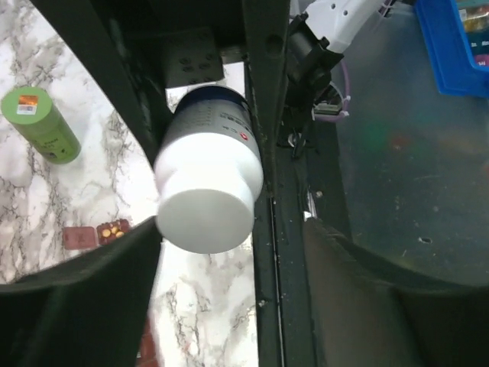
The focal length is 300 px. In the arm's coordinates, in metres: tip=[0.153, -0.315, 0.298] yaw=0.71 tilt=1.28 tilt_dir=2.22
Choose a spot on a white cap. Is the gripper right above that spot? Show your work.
White cap: pixel (206, 208)
Spot straight below the gripper: (233, 224)
Error right in the image: about -0.016 m
Error up in the image: about -0.005 m, ignoring height (the point only appears above the landing spot because of the viewpoint)
Image right, in the arm's axes = (cos(yaw), sin(yaw)) = (cos(0.71), sin(0.71)) = (0.758, 0.652)
Image up, in the arm's axes = (-sin(yaw), cos(yaw)) = (-0.652, 0.758)
Move = error right * image right + error up * image up = -0.016 * (0.758, 0.652) + (-0.005) * (-0.652, 0.758) = (-0.009, -0.014) m
New position = tip + move = (0.153, -0.315) + (-0.009, -0.014) = (0.144, -0.329) m
Distance to move = sqrt((-0.009)^2 + (-0.014)^2) = 0.017 m
Lined up (within 0.02 m)? 0.017 < 0.02, so yes
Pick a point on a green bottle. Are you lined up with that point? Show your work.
Green bottle: pixel (27, 107)
Spot straight below the gripper: (233, 224)
Error right in the image: about -0.207 m
Error up in the image: about 0.167 m
Image right, in the arm's axes = (cos(yaw), sin(yaw)) = (cos(0.71), sin(0.71)) = (0.758, 0.652)
Image up, in the arm's axes = (-sin(yaw), cos(yaw)) = (-0.652, 0.758)
Move = error right * image right + error up * image up = -0.207 * (0.758, 0.652) + 0.167 * (-0.652, 0.758) = (-0.266, -0.008) m
New position = tip + move = (0.153, -0.315) + (-0.266, -0.008) = (-0.113, -0.323) m
Distance to move = sqrt((-0.266)^2 + (-0.008)^2) = 0.266 m
Lined up (within 0.02 m)? 0.266 >= 0.02, so no
